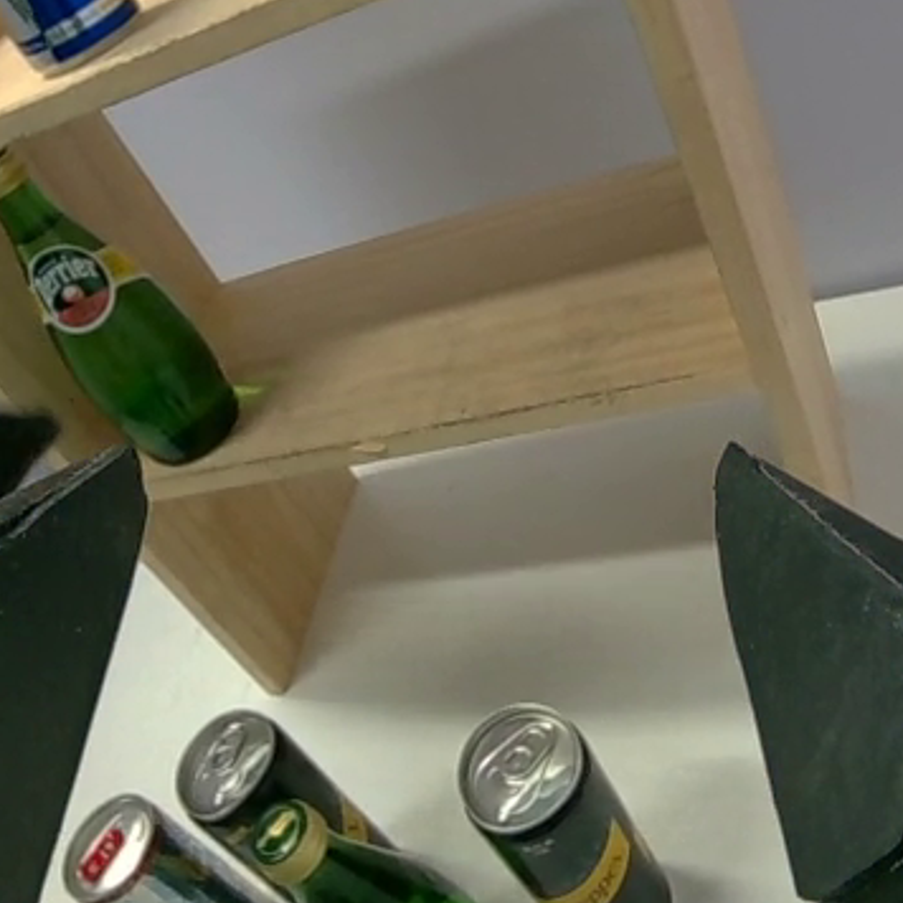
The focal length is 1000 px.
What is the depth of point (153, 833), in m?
0.476
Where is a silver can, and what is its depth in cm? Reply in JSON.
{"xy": [138, 871], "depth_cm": 46.4}
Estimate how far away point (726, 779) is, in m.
0.512
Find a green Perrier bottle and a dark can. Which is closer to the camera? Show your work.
Green Perrier bottle: at (130, 346), depth ≈ 51.0 cm
Dark can: at (536, 795), depth ≈ 39.1 cm
Comparison: 39.1 < 51.0
Closer to the camera: dark can
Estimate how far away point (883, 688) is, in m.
0.089
